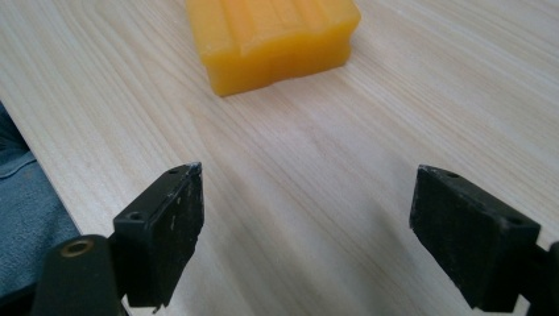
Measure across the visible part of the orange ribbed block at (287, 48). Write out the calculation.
Actual size ~ 7.0 cm
Endpoints: (197, 48), (350, 48)
Size in the image = 350 - 197 = 153 px
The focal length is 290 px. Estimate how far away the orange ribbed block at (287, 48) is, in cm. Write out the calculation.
Depth = focal length * actual size / size in the image = 290 * 7.0 / 153 = 13.3 cm
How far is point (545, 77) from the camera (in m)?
0.136
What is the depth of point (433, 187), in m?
0.081
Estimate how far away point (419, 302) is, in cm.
10.2
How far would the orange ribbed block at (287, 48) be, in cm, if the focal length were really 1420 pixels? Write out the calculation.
Depth = focal length * actual size / size in the image = 1420 * 7.0 / 153 = 65.0 cm
